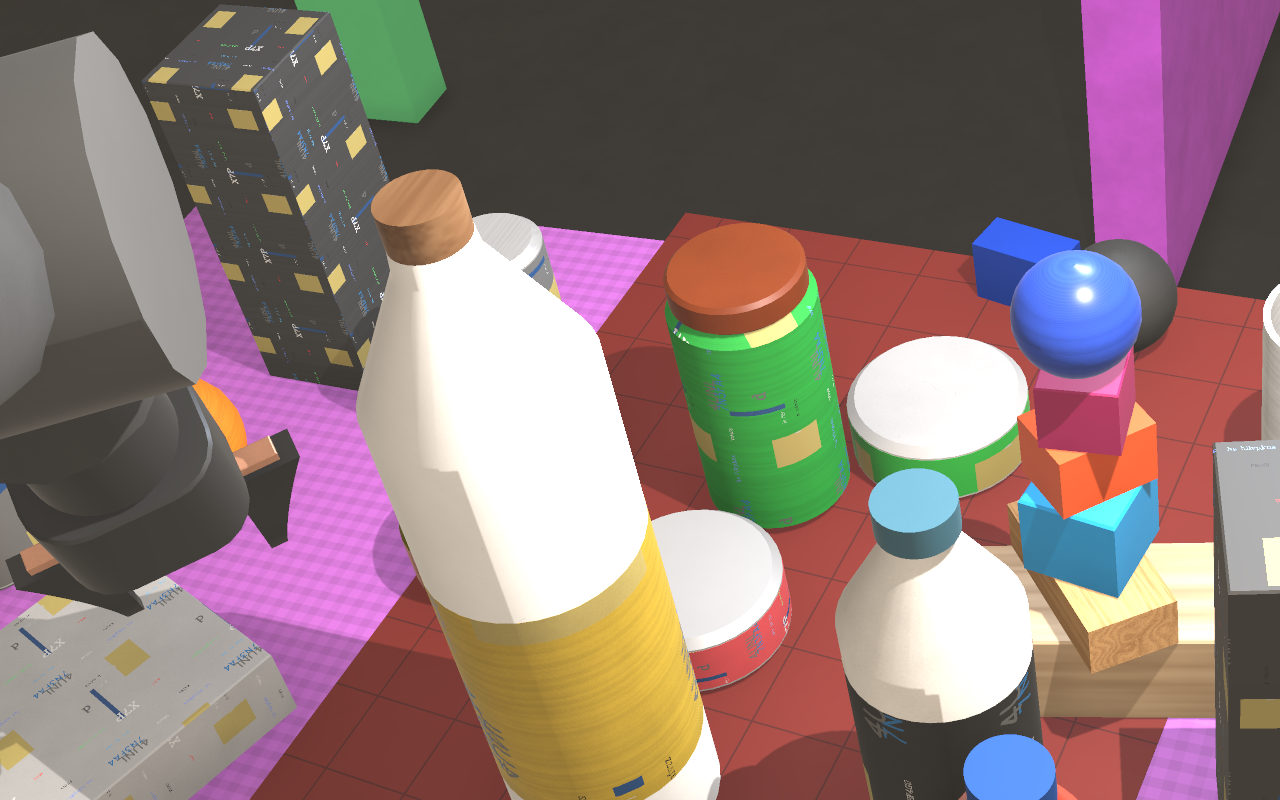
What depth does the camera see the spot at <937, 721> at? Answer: Roughly 668 millimetres from the viewpoint.
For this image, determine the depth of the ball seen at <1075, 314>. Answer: The depth is 664 millimetres.
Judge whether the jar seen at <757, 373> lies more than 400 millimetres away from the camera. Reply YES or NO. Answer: YES
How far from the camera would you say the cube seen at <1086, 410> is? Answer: 694 millimetres from the camera.
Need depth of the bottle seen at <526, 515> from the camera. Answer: The depth is 651 millimetres.
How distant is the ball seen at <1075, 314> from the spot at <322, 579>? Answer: roughly 434 millimetres
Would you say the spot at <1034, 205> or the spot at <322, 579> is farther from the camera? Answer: My answer is the spot at <1034, 205>.
